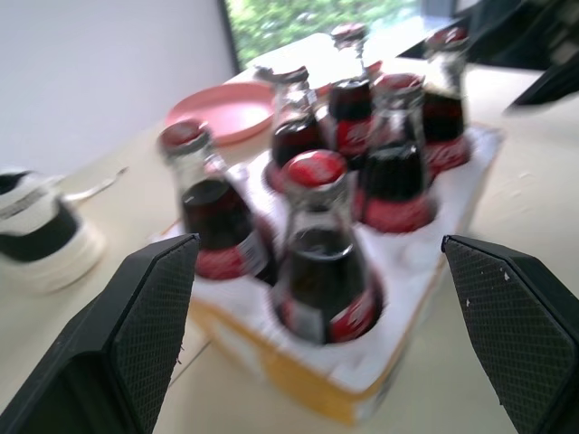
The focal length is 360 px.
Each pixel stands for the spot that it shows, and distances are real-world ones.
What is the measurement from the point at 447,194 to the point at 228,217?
0.496 feet

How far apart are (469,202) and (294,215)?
0.471ft

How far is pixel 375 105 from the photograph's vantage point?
207 millimetres

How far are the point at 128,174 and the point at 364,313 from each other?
0.426 metres

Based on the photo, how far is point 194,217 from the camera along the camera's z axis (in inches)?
8.26

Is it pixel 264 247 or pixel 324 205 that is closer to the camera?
pixel 324 205

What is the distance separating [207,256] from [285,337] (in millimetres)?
70

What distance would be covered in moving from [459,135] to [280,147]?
0.445ft

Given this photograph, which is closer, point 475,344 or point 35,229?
point 475,344

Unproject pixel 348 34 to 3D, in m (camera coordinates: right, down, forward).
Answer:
(0.046, -0.146, 0.279)

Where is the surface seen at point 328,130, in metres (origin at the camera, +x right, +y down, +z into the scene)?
(0.035, -0.080, 0.321)

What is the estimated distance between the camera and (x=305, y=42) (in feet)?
2.367

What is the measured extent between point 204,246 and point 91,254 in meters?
0.222

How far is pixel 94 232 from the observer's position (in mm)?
393

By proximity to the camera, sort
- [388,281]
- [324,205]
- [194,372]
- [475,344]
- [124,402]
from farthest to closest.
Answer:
1. [194,372]
2. [388,281]
3. [324,205]
4. [475,344]
5. [124,402]

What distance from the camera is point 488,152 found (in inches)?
10.81

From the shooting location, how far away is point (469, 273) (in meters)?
0.090

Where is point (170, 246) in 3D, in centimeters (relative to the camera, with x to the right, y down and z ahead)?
(-2.9, 0.7, 8.6)

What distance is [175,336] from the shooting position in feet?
0.267

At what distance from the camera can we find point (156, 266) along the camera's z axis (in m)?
0.074

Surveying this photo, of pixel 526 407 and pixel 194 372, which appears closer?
pixel 526 407

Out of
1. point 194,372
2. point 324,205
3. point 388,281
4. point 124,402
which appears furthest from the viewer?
point 194,372

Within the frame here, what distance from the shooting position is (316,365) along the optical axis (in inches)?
6.83
